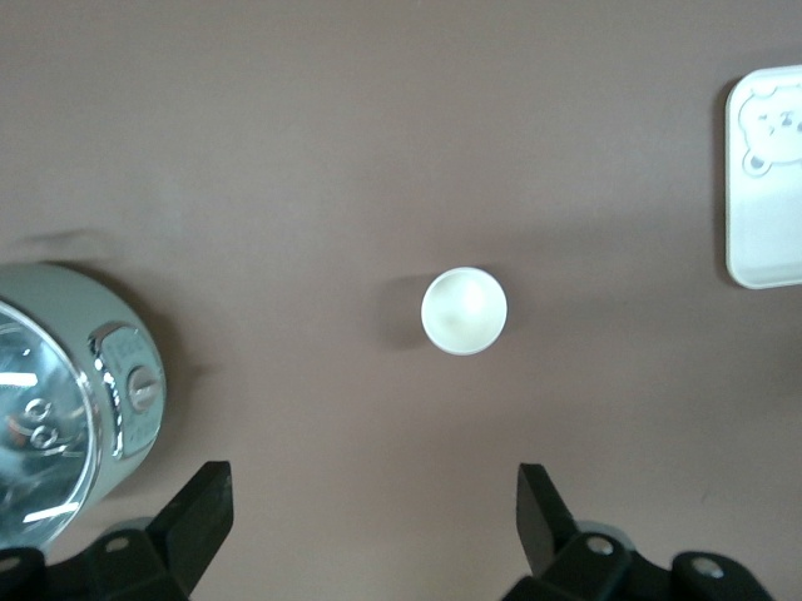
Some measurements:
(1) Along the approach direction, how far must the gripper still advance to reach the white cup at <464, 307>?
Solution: 13.0 inches
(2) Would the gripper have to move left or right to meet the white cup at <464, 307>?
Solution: right
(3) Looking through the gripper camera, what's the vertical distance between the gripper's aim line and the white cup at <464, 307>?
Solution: up by 1.3 inches
